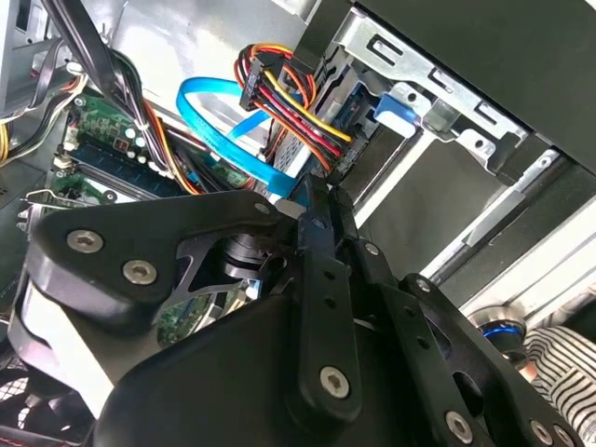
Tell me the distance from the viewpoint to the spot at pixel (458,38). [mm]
Roughly 114 millimetres.
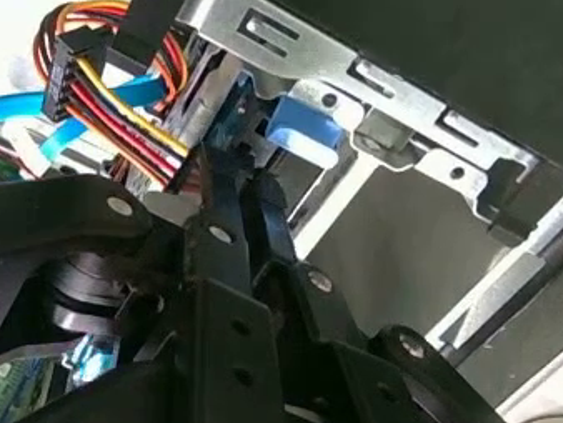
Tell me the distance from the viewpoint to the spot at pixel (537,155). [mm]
Roughly 145 millimetres.
